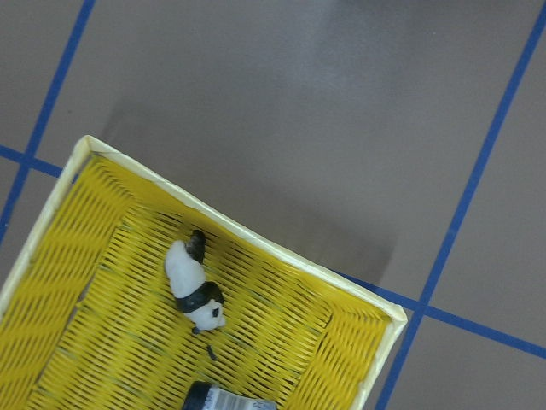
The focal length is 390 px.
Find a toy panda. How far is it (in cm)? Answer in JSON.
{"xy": [200, 298], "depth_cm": 32.0}
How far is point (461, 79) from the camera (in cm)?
36.3
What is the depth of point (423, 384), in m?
0.368
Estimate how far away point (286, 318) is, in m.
0.354
